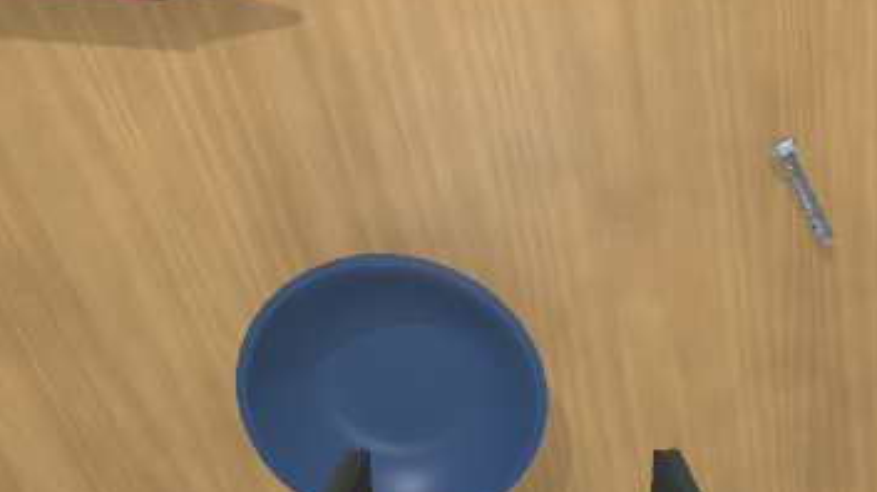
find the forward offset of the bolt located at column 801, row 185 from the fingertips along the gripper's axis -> 2.7 in.
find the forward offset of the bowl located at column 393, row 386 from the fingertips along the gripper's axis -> 2.9 in.
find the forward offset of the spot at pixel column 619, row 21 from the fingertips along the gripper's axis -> 2.8 in.
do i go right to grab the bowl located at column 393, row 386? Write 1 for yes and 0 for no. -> 0
